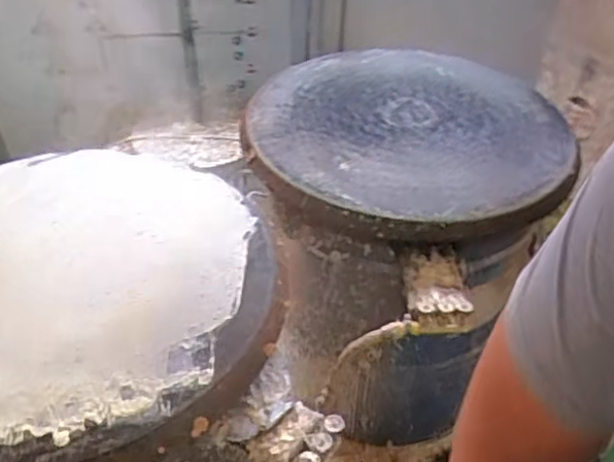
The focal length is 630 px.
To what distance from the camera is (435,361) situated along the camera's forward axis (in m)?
1.353

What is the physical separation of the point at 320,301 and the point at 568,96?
0.807 meters

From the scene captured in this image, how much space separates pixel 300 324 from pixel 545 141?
65.0 centimetres

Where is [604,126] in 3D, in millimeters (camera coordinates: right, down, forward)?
(653, -230, 1382)

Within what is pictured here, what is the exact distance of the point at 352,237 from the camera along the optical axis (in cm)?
110.2

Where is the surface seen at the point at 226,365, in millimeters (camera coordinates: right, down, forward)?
(-104, 173, 808)

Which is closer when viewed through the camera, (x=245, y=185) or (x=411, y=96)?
(x=411, y=96)

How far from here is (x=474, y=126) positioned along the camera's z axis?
1239 millimetres

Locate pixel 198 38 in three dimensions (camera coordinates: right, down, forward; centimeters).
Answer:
(-31.6, -55.9, 183.1)

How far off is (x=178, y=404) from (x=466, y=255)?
57.9 cm

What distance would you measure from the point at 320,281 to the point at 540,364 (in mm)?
943

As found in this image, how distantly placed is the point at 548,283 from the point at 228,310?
23.28 inches

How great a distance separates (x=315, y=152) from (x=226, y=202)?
227 mm

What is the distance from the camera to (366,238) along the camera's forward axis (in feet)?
3.551

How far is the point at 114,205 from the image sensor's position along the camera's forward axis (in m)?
1.001

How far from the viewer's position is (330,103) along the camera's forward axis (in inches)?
51.41

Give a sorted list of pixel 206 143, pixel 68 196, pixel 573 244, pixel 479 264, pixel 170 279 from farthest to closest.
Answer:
pixel 206 143 → pixel 479 264 → pixel 68 196 → pixel 170 279 → pixel 573 244

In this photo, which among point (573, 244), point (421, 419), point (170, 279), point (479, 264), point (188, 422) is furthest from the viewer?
point (421, 419)

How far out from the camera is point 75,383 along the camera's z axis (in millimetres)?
765

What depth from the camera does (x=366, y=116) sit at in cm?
128.1

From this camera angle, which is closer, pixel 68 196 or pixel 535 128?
pixel 68 196

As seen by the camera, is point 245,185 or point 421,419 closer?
point 421,419

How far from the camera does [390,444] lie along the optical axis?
5.115ft
